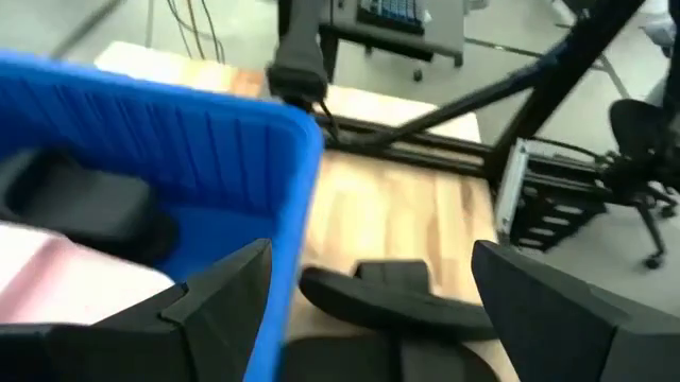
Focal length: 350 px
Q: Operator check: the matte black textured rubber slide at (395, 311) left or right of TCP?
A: Right.
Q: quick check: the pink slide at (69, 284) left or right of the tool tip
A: Left.
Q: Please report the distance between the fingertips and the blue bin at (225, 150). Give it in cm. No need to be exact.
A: 33 cm.
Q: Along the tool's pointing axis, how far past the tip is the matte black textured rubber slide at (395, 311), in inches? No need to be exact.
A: 8 in.
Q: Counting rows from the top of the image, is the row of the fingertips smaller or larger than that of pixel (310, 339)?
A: Smaller.
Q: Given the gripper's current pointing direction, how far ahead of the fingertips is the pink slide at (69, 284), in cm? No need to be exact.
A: 19 cm.
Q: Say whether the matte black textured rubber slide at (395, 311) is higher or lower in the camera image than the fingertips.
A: Lower.
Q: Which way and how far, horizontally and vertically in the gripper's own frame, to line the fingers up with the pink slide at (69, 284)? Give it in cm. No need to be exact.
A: Left 28 cm / down 15 cm.
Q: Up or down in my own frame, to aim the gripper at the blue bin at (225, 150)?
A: Down.
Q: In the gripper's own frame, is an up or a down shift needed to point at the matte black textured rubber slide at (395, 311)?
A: Down.
